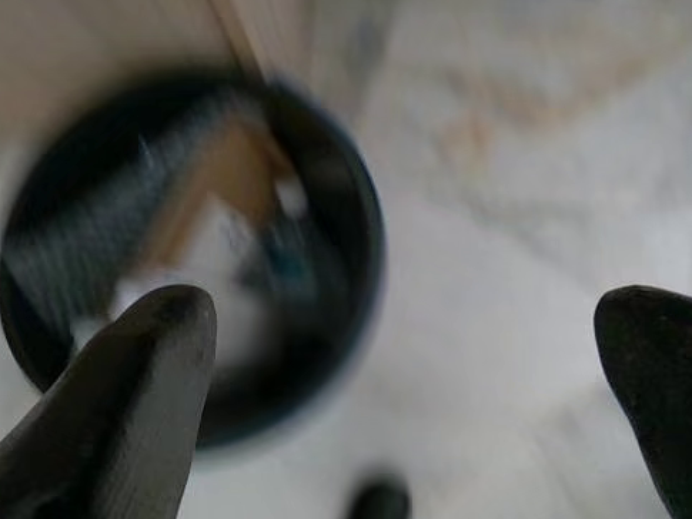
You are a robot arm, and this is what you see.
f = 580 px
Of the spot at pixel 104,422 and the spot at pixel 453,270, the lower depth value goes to the spot at pixel 104,422.
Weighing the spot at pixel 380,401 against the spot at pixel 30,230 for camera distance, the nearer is the spot at pixel 30,230.
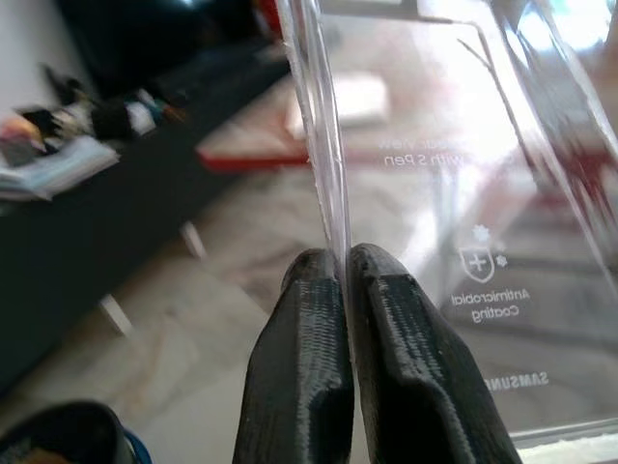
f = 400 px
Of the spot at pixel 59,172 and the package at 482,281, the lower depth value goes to the package at 482,281.
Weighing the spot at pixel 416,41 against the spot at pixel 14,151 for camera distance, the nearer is the spot at pixel 416,41.
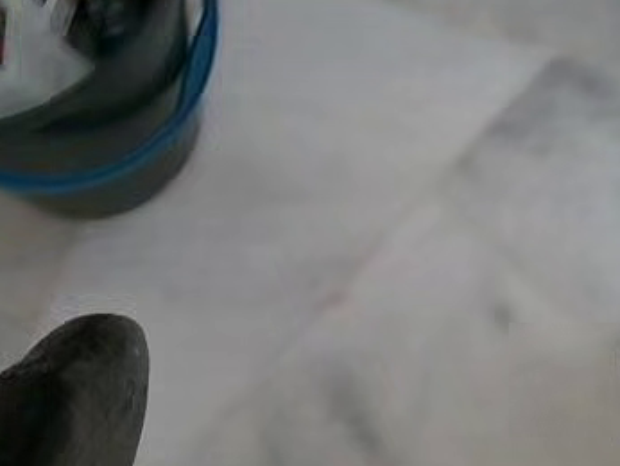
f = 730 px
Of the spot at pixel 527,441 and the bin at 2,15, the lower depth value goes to the bin at 2,15.
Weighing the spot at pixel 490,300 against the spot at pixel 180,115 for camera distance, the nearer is the spot at pixel 180,115.
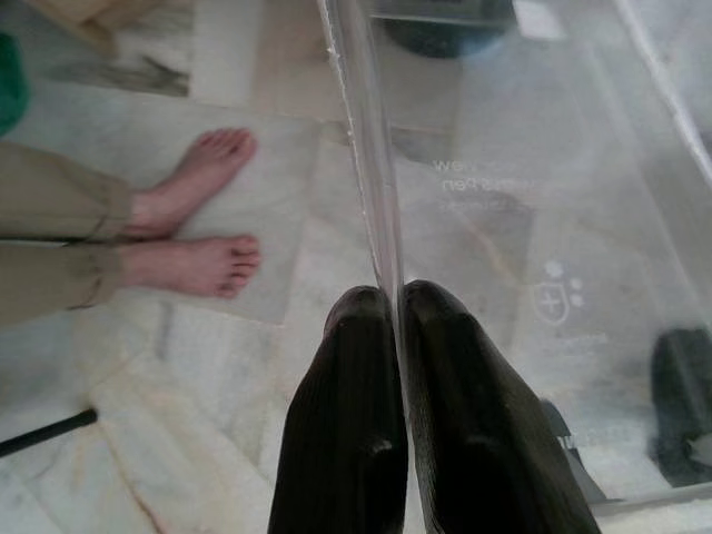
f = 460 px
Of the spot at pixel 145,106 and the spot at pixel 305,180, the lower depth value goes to the spot at pixel 305,180.
